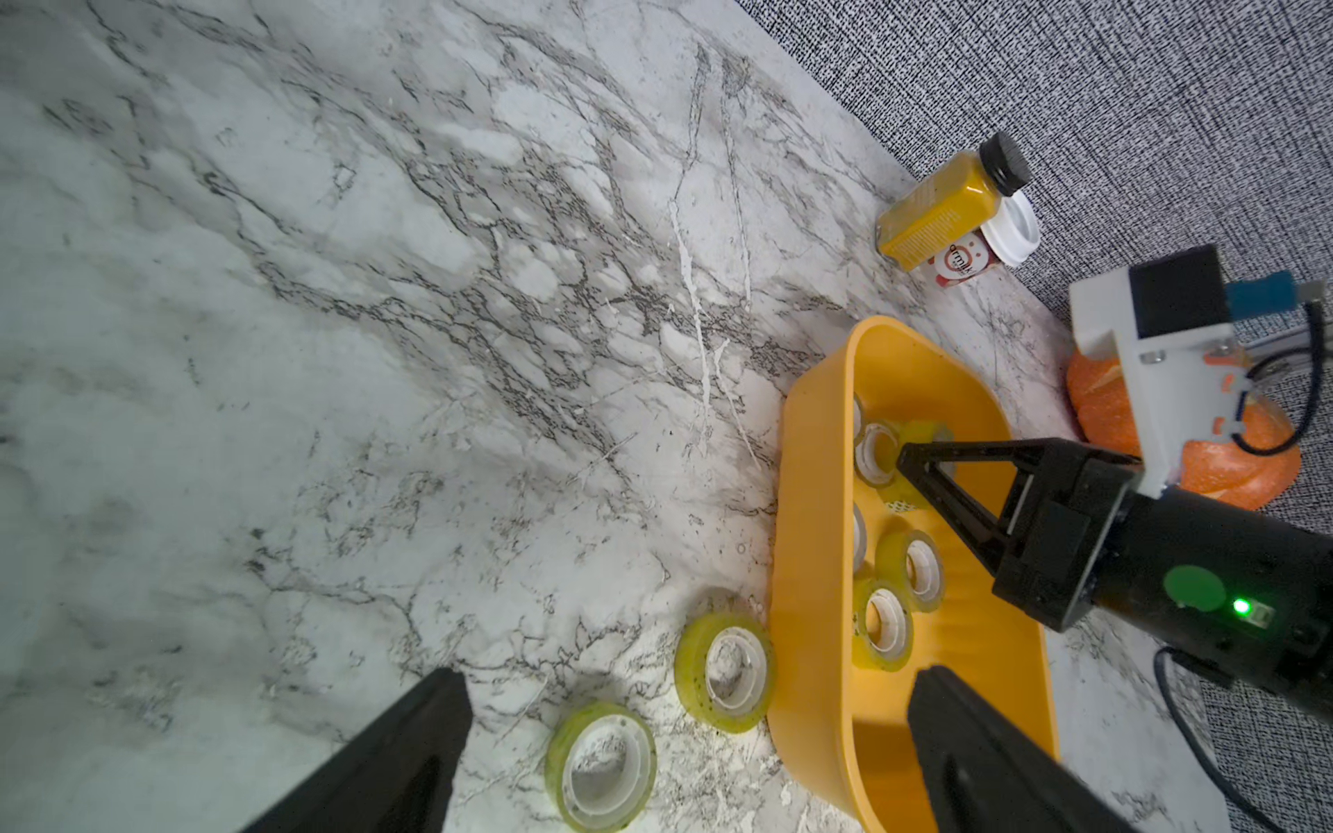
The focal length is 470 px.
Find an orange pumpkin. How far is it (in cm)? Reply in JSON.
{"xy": [1233, 484], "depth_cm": 42.4}
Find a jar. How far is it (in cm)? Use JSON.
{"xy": [1007, 238], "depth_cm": 37.2}
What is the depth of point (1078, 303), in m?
0.203
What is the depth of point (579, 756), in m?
0.184
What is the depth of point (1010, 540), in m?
0.204
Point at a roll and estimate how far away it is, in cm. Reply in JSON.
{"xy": [724, 654], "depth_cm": 22.8}
